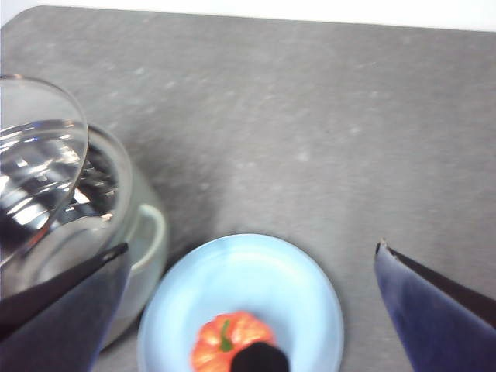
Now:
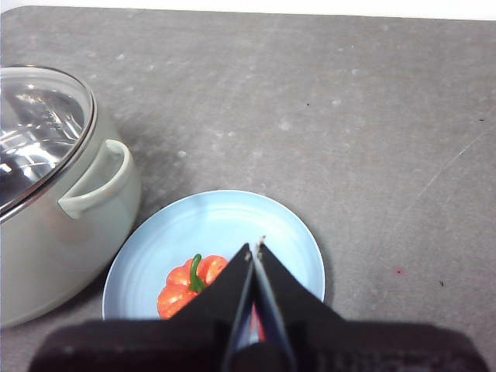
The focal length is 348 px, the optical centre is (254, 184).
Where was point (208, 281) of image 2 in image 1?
[236, 342]
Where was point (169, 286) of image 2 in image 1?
[200, 344]
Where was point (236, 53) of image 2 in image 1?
[254, 68]
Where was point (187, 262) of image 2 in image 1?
[217, 318]
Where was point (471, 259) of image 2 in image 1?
hidden
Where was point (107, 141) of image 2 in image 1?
[142, 207]
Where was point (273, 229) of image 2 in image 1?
[293, 274]
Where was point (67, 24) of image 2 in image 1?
[83, 29]
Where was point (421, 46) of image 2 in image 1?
[444, 63]
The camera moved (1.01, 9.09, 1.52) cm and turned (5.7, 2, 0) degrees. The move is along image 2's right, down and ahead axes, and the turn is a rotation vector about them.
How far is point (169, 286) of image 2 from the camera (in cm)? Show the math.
In image 1: (200, 344)
Lens distortion: small
Without the rotation = (200, 344) rotated by (-5.7, -2, 0) degrees = (184, 389)
Disparity in y = 389 − 286 = 103 px
Pixels from centre = 389 − 184 = 205 px
Depth = (focal length × move down − pixels from centre × move ahead) ÷ disparity = (348 × 9.09 − 205 × 1.52) ÷ 103 = (3163.32 − 311.6) ÷ 103 = 2851.72 ÷ 103 = 27.7 cm
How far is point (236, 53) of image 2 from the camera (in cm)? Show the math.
In image 1: (254, 68)
Lens distortion: small
Without the rotation = (254, 68) rotated by (-5.7, -2, 0) degrees = (242, 105)
Disparity in y = 105 − 53 = 52 px
Pixels from centre = 105 − 184 = -79 px
Depth = (focal length × move down − pixels from centre × move ahead) ÷ disparity = (348 × 9.09 − (-79) × 1.52) ÷ 52 = (3163.32 − (-120.08)) ÷ 52 = 3283.4 ÷ 52 = 63.1 cm
